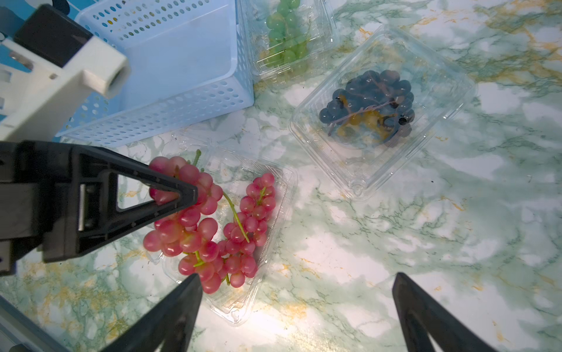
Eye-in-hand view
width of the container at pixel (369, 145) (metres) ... 0.227
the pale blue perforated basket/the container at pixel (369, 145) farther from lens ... pale blue perforated basket
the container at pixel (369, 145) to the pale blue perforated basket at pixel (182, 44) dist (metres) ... 0.425
